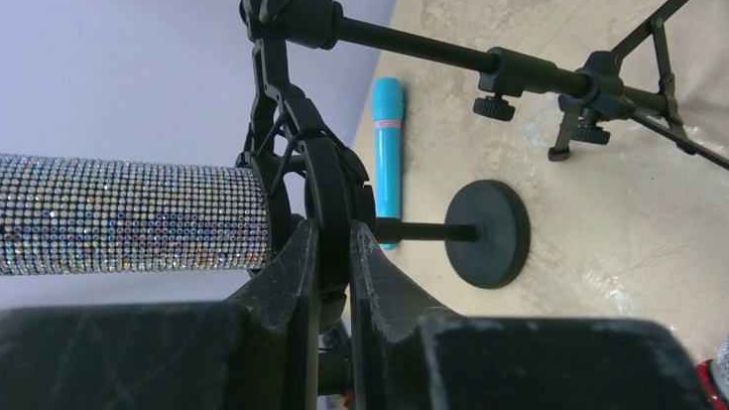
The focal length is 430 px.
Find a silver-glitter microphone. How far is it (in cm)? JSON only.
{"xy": [18, 213], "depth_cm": 12.4}
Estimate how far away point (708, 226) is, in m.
0.268
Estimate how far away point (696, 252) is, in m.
0.273
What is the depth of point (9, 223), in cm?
12.3
